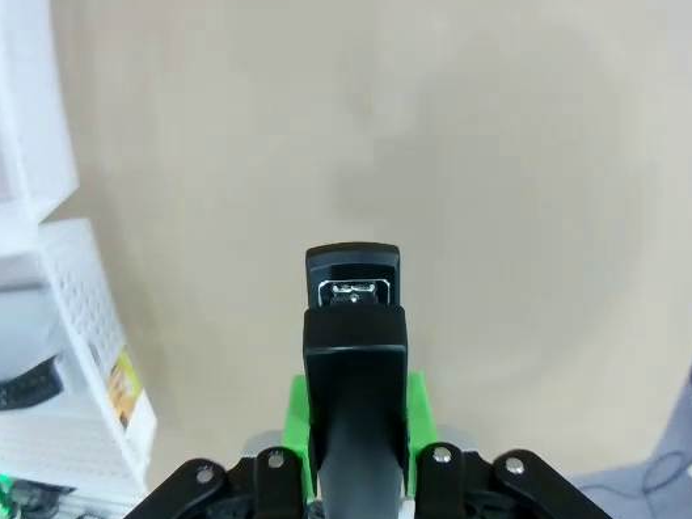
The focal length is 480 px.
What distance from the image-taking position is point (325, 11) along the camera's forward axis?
0.246 m

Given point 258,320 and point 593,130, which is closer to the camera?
point 593,130

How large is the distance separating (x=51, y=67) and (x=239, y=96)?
131 mm

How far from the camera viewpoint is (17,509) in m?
0.601

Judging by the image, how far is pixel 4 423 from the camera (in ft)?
1.218

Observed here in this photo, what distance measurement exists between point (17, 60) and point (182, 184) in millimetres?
134

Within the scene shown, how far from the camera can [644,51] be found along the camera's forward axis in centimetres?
24.5

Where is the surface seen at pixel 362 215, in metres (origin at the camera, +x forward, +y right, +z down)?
(0.299, 0.010, -0.028)

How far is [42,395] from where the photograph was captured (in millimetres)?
268

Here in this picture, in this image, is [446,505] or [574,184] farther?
[574,184]

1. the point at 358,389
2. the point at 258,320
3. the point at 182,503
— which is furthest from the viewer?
the point at 258,320

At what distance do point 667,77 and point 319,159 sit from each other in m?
0.242

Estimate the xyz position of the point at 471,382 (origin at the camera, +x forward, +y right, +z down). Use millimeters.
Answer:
(356, 98, 96)

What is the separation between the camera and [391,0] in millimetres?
243

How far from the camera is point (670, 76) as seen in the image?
0.250m

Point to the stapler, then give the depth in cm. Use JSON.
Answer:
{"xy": [353, 380], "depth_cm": 11.3}

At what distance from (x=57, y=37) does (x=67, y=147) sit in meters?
0.075

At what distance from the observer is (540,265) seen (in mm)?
312
